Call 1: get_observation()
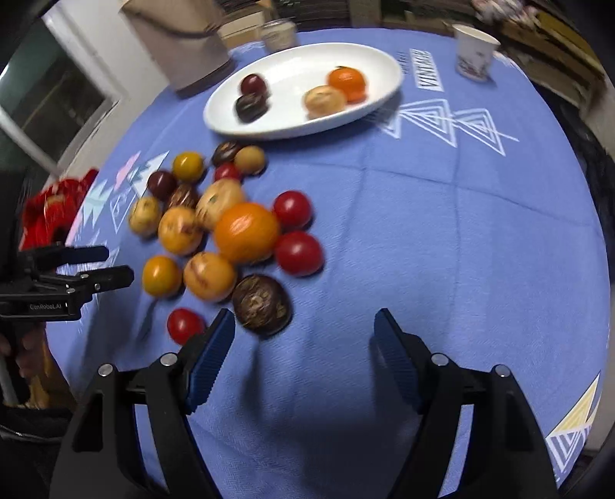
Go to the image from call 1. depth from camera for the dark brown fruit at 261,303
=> 5.8 inches or so.
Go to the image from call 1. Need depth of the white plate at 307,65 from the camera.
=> Depth: 11.3 inches.
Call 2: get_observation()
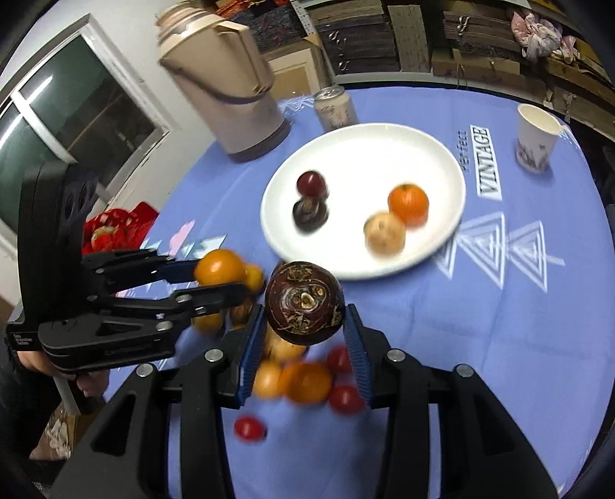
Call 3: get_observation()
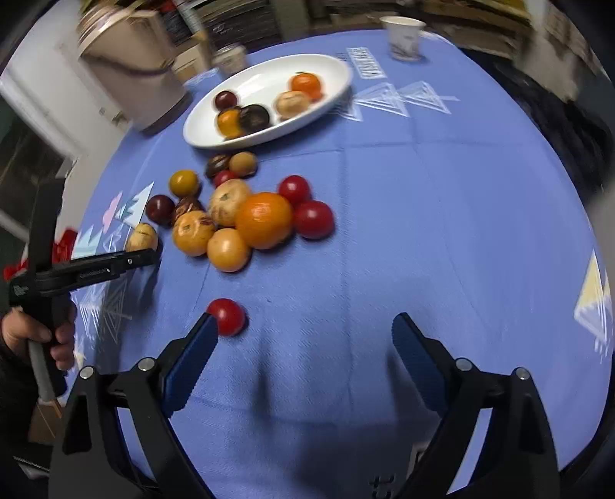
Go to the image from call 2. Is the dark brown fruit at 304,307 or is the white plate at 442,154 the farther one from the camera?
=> That would be the white plate.
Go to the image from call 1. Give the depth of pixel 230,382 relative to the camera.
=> It's about 5.9 inches away.
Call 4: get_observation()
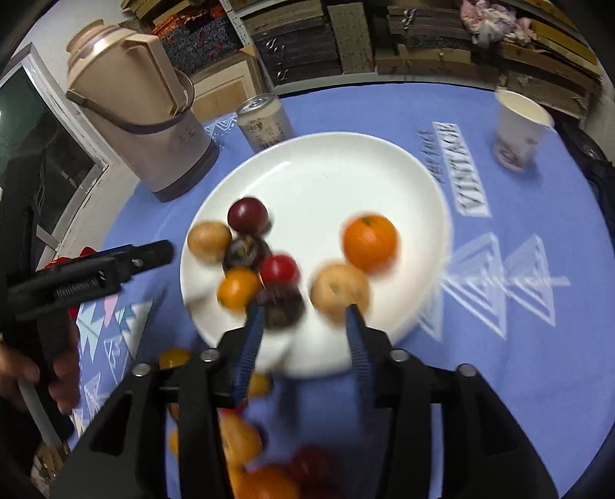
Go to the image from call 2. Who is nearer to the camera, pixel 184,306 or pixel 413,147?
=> Pixel 184,306 is nearer the lens.
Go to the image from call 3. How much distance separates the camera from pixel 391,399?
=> Roughly 5.3 inches.
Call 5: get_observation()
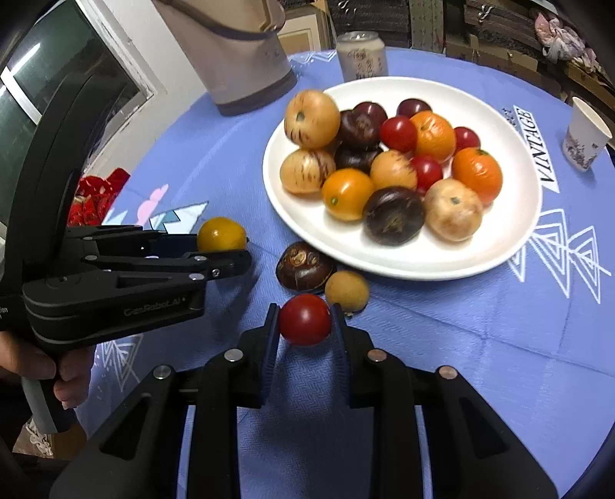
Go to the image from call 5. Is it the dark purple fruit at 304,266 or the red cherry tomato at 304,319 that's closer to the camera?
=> The red cherry tomato, it seems.
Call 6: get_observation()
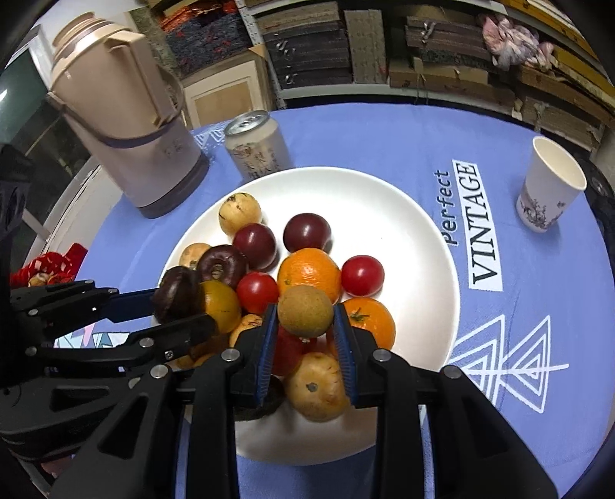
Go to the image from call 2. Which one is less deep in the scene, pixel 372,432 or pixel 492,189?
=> Pixel 372,432 is nearer.
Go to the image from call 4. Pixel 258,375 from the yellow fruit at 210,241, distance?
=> Just about 5.0 inches.
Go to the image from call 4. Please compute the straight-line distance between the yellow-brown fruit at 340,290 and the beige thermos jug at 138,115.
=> Close to 13.7 inches.
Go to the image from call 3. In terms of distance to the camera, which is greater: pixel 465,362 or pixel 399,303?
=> Pixel 399,303 is more distant.
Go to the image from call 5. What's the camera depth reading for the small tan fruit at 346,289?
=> 5.5 inches, roughly.
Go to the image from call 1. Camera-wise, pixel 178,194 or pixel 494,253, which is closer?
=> Pixel 494,253 is the nearer one.
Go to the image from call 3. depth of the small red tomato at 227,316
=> Approximately 6.6 inches.
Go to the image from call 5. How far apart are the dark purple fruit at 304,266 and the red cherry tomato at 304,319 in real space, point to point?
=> 2.1 inches
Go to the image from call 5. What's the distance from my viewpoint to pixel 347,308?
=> That's 5.5 inches.
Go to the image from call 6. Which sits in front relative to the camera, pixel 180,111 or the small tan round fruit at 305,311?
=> Pretty sure it's the small tan round fruit at 305,311.
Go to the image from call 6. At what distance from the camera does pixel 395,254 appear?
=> I'd estimate 7.3 inches.
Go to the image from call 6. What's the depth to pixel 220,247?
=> 7.0 inches.
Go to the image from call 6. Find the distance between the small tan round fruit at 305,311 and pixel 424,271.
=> That's roughly 4.2 inches.
